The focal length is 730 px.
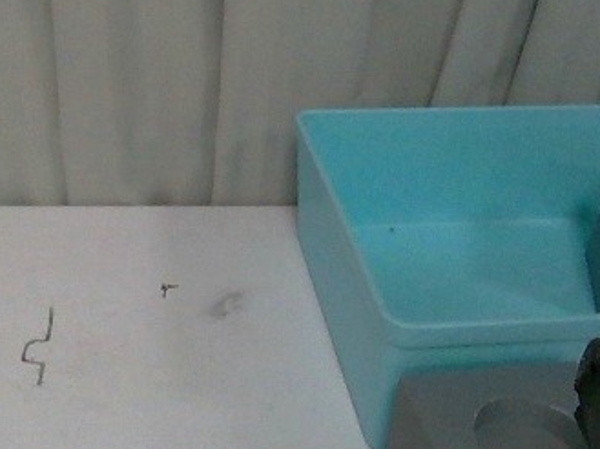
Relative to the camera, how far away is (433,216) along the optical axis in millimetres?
614

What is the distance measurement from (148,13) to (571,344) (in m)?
0.335

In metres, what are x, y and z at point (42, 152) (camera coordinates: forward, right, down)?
(0.560, -0.205, -0.057)

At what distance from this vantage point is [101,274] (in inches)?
20.70

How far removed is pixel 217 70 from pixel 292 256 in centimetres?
15.2

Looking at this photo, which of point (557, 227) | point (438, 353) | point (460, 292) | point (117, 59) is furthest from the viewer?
point (557, 227)

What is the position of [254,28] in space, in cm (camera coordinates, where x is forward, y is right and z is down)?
(50.3, -3.2, -13.7)

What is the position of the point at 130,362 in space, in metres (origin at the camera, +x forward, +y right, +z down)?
(0.457, -0.108, 0.088)

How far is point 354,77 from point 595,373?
46.7cm

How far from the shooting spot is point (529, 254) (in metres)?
0.596

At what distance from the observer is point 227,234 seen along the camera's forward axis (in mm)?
581

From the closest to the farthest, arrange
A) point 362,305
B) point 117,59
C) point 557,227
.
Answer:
point 362,305 → point 117,59 → point 557,227

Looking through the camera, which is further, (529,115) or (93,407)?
(529,115)

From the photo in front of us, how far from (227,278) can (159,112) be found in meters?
0.137

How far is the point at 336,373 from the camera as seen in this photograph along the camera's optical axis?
1.537 ft

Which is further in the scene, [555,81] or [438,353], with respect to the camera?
[555,81]

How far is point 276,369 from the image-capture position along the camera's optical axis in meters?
0.466

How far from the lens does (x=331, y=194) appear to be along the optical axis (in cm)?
44.2

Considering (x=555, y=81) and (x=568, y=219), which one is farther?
(x=568, y=219)

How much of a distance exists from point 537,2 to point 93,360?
39.9 centimetres

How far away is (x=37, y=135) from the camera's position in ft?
1.801

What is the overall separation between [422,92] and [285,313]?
20.4 centimetres

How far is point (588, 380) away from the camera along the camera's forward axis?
4.14 inches
